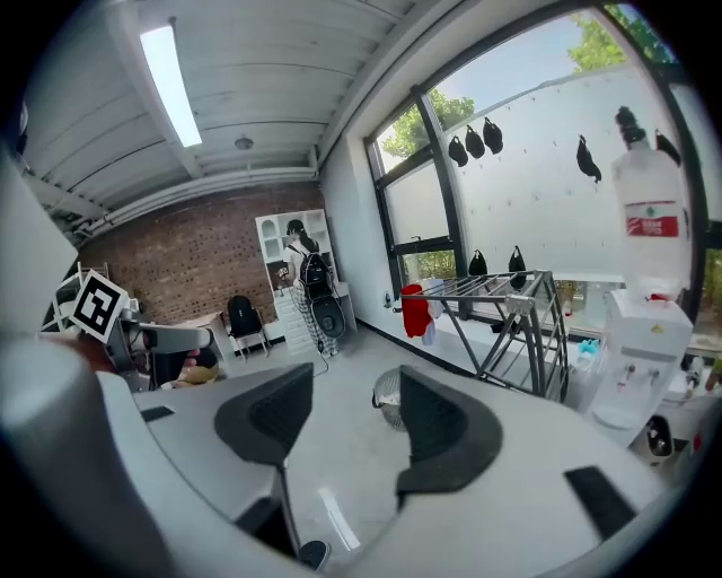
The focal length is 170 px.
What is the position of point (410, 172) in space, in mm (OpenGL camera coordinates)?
(528, 1125, -1487)

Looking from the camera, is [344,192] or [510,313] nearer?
[510,313]

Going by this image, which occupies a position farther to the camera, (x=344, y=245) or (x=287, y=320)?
(x=344, y=245)

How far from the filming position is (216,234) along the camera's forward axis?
2.04 m

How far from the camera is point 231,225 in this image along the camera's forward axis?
2.13 m

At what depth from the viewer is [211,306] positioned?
2.08m

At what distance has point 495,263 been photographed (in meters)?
1.08

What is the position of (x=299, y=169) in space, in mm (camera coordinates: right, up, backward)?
(-846, 1678, -2153)

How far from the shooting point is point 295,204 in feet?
8.35

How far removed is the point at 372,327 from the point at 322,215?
1.86 m

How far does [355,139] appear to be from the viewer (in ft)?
5.78

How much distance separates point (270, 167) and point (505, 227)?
309.6 centimetres

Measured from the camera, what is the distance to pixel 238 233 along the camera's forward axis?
2191 mm

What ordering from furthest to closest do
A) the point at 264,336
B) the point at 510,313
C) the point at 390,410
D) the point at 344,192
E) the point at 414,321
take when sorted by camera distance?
1. the point at 264,336
2. the point at 344,192
3. the point at 414,321
4. the point at 390,410
5. the point at 510,313

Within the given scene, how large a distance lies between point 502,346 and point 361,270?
1737 mm

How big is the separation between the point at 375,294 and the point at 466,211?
1329 mm

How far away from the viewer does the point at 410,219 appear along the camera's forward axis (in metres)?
1.69
